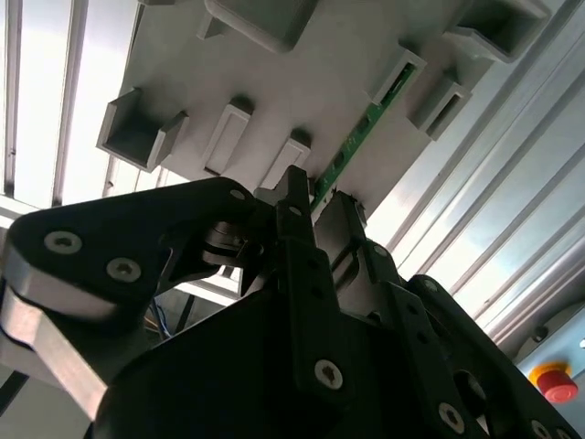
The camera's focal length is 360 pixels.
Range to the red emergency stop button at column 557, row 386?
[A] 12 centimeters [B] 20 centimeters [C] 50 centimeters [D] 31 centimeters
[D]
